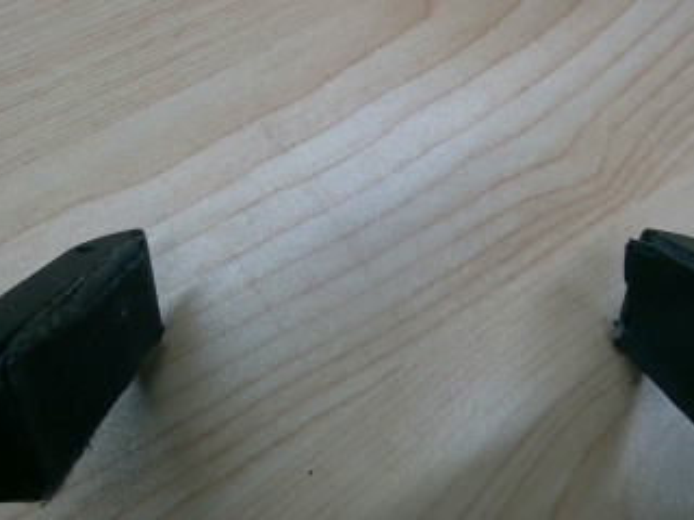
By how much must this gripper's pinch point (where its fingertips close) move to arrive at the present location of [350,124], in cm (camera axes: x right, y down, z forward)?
(-0.6, -2.8, 0.7)

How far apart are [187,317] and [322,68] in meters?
0.071

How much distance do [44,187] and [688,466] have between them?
14.5 centimetres

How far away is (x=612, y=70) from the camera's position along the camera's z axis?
4.76 inches

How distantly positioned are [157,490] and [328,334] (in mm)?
42

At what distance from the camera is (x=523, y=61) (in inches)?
4.81

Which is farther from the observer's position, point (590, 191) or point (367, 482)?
point (590, 191)

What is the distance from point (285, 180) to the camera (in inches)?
4.28

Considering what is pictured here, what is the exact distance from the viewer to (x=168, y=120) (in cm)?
11.6

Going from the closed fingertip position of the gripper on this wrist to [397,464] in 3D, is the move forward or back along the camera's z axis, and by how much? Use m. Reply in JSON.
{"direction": "back", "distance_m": 0.022}

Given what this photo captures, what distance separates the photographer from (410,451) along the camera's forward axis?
3.40 inches

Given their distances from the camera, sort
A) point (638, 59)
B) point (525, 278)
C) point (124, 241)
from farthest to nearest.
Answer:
point (638, 59) → point (525, 278) → point (124, 241)

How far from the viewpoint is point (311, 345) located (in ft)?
0.309

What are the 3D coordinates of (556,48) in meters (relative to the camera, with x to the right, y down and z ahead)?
(0.056, -0.056, 0.124)

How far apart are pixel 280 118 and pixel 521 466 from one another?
9.2 centimetres

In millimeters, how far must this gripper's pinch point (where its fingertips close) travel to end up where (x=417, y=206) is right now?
12

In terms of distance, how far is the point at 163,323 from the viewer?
0.315ft

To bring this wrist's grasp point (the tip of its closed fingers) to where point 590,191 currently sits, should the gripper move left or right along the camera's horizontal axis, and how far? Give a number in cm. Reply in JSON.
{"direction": "right", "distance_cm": 4.9}

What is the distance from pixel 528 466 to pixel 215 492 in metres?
0.057

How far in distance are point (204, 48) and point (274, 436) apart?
9.9 centimetres

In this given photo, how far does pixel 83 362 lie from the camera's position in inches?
2.52

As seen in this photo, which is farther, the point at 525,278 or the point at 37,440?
the point at 525,278

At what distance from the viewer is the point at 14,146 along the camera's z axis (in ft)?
0.371

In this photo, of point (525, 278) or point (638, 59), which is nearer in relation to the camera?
point (525, 278)

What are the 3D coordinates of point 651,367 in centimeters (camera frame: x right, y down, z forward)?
(5.1, 1.8, 7.8)

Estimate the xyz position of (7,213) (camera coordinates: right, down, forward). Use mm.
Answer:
(-76, -10, 106)

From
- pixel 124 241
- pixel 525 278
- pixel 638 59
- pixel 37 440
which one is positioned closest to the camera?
pixel 37 440
